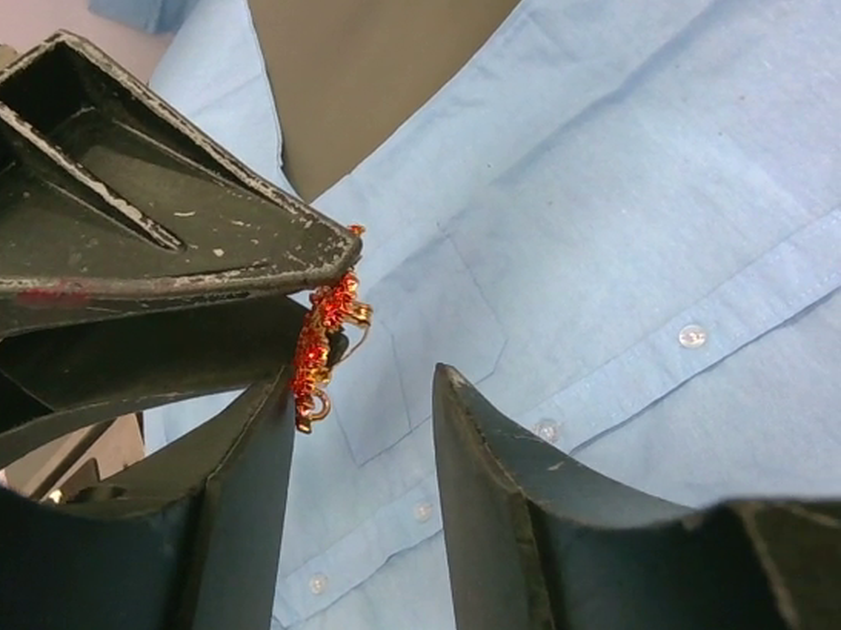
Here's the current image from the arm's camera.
[request] Is the gripper's left side, from the camera's view, the side facing the clothing at column 603, row 218?
[reply] No.
[request] In an image editor, if I drag the gripper horizontally until it overlaps the button at column 692, row 335, which direction, right or left, do I drag?
[reply] Right.
